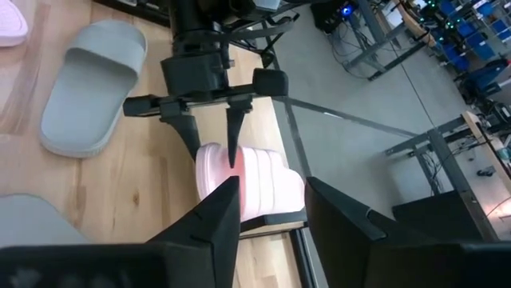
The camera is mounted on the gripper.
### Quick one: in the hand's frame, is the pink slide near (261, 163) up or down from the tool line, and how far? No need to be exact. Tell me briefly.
You'd move 3 inches down.

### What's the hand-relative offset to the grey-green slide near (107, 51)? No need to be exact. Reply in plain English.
9 inches to the left, 2 inches up and 12 inches forward to reach the grey-green slide near (107, 51).

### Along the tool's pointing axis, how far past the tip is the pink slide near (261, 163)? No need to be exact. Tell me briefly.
Close to 7 inches.

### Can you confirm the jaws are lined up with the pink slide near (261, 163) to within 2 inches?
No.

